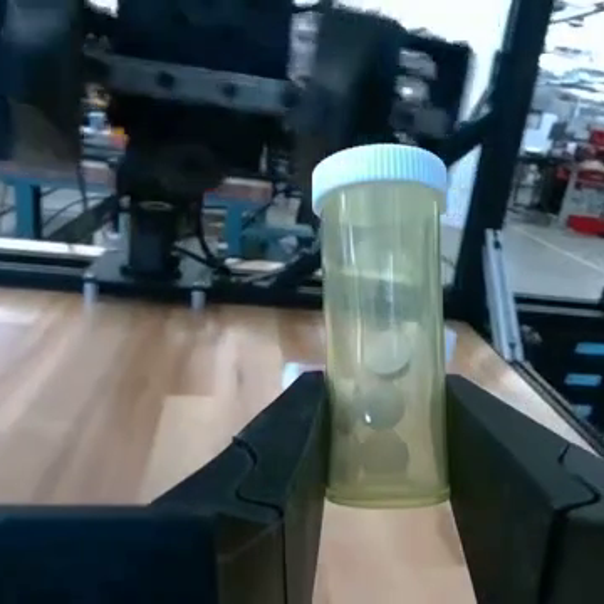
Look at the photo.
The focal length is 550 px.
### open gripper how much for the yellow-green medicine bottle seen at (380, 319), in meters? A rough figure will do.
roughly 0.02 meters

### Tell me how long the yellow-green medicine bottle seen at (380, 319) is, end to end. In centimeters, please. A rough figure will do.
roughly 6 centimeters

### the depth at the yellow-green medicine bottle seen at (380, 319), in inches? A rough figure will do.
roughly 4 inches

